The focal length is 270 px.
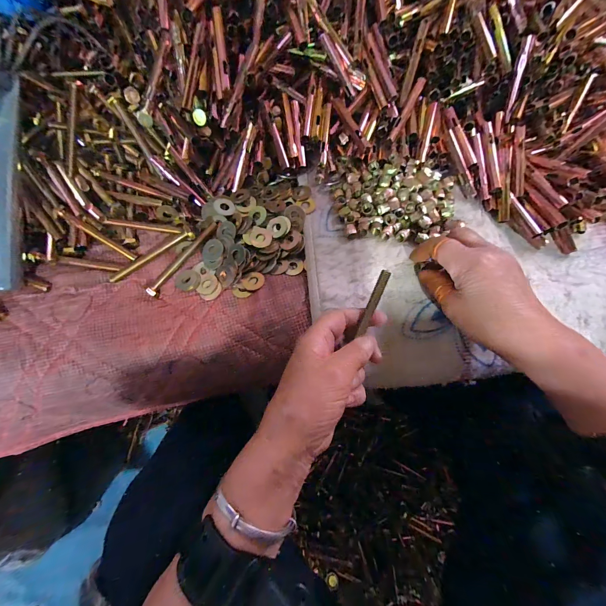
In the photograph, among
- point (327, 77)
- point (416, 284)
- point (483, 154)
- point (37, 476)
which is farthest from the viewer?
point (37, 476)

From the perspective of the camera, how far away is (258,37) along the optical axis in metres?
0.31

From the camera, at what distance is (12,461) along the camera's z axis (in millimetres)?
524

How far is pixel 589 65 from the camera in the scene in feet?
1.16

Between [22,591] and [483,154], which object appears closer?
[483,154]

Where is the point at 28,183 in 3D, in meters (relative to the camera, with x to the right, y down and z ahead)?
(-0.313, -0.136, 0.310)

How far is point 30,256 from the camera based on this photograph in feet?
0.99

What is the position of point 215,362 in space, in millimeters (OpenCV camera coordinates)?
(-92, 63, 287)

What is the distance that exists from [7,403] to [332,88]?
1.702 feet

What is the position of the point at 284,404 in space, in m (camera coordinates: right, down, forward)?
(-0.012, 0.070, 0.186)

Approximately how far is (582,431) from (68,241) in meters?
0.51

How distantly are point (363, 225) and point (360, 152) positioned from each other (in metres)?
0.09

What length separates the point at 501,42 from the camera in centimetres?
32.7

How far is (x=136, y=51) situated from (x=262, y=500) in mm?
473

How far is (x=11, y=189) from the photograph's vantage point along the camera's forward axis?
0.27 m

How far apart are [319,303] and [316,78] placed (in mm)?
290

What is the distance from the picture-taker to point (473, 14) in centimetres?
32.1

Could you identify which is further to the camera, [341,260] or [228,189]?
[228,189]

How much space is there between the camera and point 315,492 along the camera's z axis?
60.8 centimetres

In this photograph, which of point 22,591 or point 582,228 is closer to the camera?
point 582,228

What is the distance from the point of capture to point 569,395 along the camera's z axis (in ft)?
0.64

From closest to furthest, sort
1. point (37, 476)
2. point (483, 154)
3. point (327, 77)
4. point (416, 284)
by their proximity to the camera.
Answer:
point (416, 284)
point (483, 154)
point (327, 77)
point (37, 476)

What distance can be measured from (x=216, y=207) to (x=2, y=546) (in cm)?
77.3
